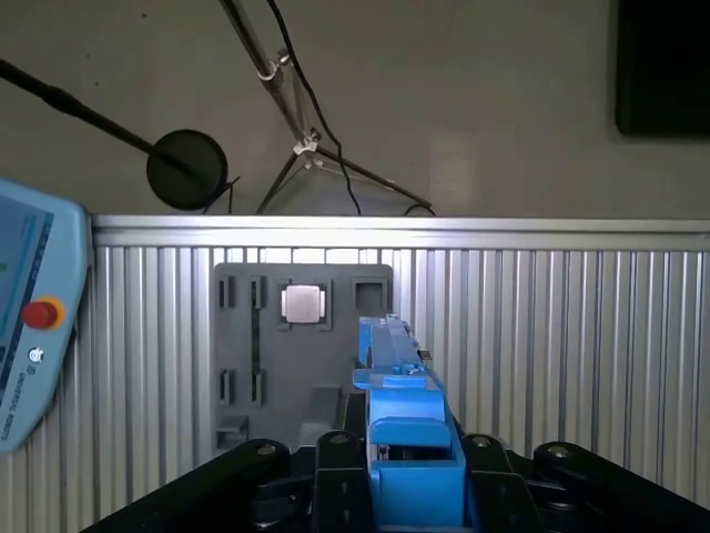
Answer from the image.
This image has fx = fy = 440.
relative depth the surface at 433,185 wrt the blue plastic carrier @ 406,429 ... 1.21 m
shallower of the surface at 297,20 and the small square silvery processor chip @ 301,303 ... the small square silvery processor chip @ 301,303
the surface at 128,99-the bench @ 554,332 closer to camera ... the bench @ 554,332
